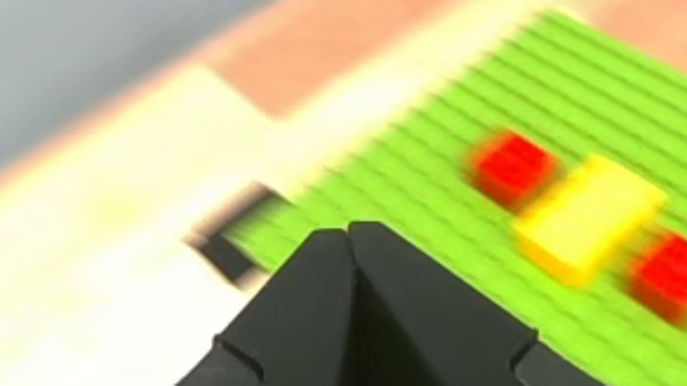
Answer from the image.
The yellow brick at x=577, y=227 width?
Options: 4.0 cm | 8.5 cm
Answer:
4.0 cm
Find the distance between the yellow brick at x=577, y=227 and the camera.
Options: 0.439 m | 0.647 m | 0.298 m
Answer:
0.439 m
